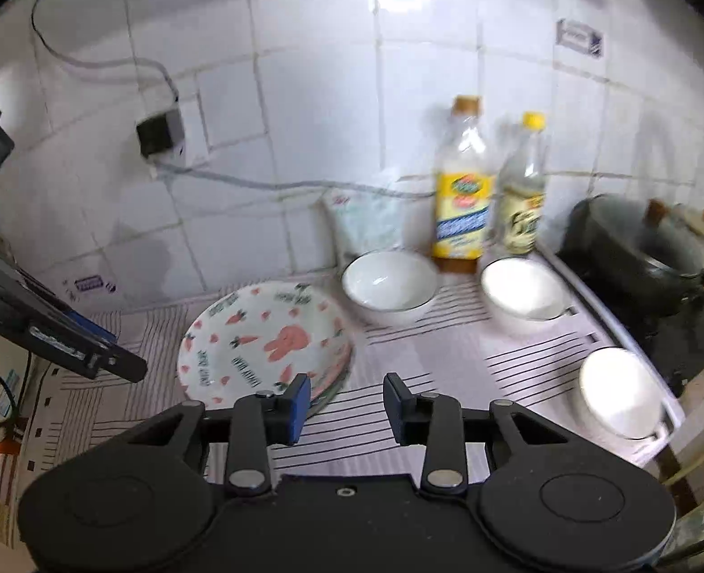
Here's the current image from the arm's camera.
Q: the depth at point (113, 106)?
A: 30 centimetres
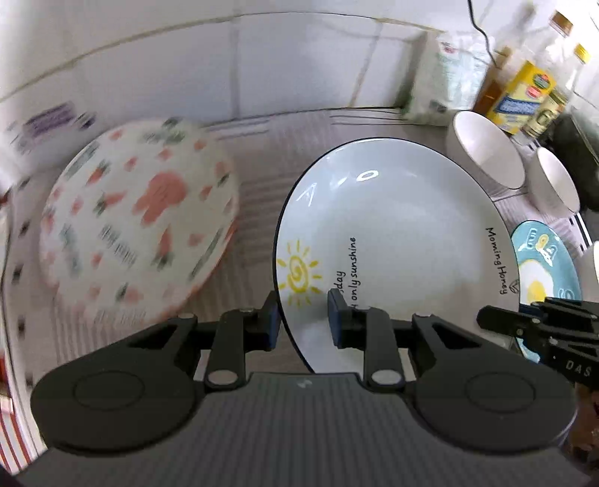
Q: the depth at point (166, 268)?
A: 22 centimetres
